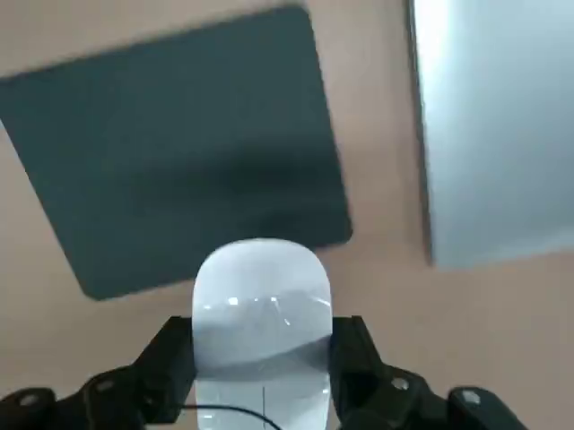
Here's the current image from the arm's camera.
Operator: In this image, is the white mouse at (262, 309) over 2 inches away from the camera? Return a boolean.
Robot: True
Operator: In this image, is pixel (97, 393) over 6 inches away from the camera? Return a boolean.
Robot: False
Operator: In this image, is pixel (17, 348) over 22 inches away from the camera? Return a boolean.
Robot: False
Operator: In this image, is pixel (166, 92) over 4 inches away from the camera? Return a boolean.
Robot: True
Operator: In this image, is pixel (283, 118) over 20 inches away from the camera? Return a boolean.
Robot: False
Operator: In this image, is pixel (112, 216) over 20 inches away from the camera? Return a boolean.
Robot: False
